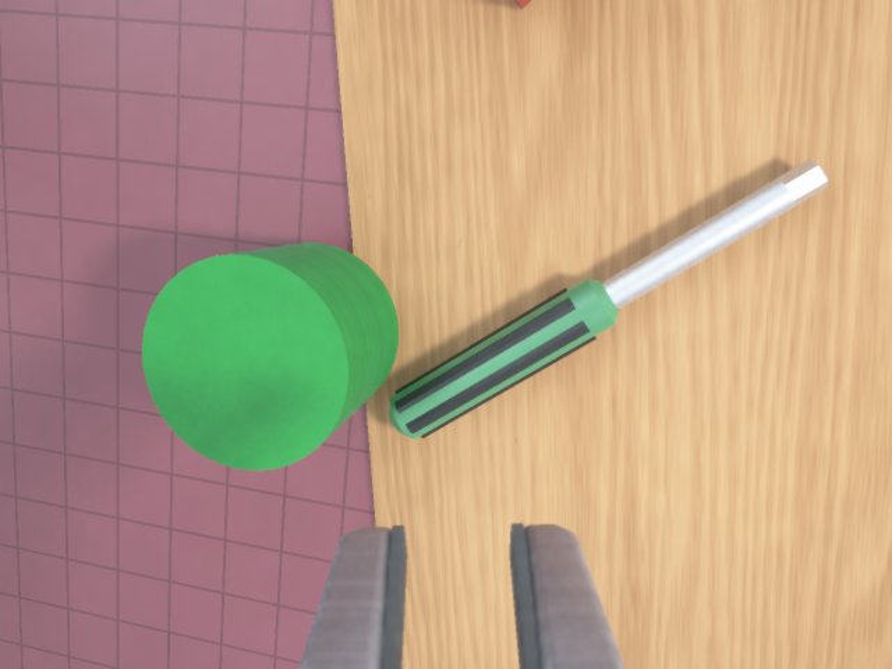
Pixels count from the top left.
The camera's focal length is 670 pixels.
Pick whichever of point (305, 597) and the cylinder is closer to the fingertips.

cylinder

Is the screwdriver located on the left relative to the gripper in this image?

nope

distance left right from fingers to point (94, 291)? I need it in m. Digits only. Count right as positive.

-0.131

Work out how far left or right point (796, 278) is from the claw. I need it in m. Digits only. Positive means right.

0.103

